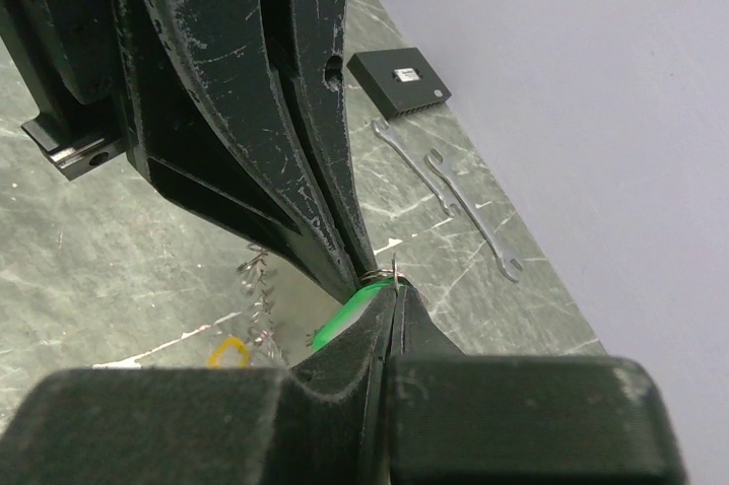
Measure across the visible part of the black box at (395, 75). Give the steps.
Physical size ≈ 10.7 cm
Edge pixels: (376, 50), (420, 108)
Size in pixels = √((420 - 376)² + (108 - 50)²) = 73 px
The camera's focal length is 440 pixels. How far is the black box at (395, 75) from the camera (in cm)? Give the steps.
Distance = focal length × physical size / size in pixels = 440 × 10.7 / 73 = 64.5 cm
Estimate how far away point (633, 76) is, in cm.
57.8
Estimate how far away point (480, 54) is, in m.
0.697
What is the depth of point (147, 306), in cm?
32.5
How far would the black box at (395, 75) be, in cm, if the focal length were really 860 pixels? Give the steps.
Distance = focal length × physical size / size in pixels = 860 × 10.7 / 73 = 126.1 cm
